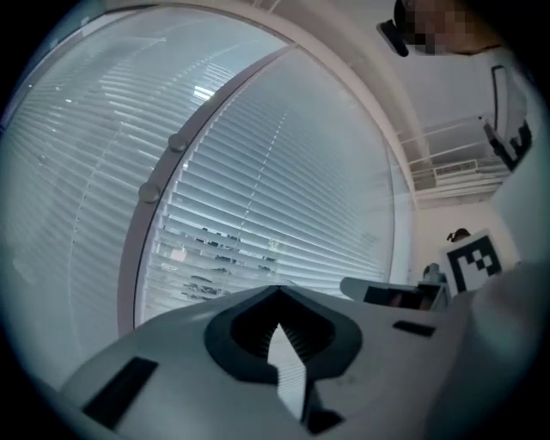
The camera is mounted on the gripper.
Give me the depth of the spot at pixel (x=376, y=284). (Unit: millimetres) 143 mm
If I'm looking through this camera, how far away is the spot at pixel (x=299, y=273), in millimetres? 280 mm
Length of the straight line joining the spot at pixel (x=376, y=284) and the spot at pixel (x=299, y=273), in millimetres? 165 mm
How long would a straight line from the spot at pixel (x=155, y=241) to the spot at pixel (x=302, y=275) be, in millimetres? 296 mm
